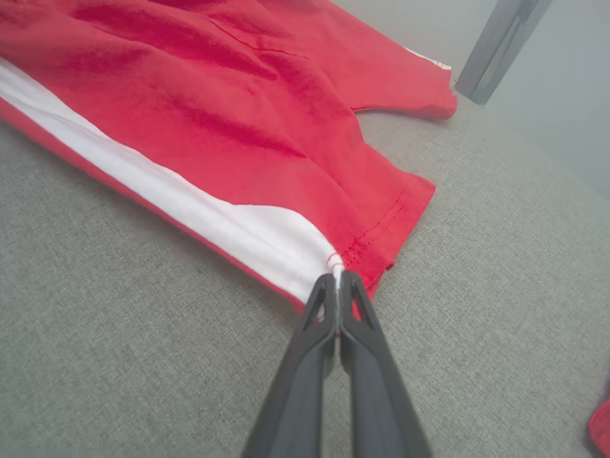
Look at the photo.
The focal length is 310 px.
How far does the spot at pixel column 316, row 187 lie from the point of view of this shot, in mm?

Looking through the camera, the spot at pixel column 316, row 187 is about 163 mm away.

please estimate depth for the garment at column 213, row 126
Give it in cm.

The distance from the camera to the garment at column 213, row 126 is 18.2 cm.

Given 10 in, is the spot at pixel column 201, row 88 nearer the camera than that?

yep

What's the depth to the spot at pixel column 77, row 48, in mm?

From the lens, the spot at pixel column 77, row 48 is about 183 mm away.

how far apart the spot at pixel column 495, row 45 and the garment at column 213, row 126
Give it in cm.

Taking depth into account, the spot at pixel column 495, row 45 and the garment at column 213, row 126 are 52.4 cm apart.

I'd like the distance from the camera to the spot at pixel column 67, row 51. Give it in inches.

In camera coordinates, the spot at pixel column 67, row 51 has a depth of 7.2 in.

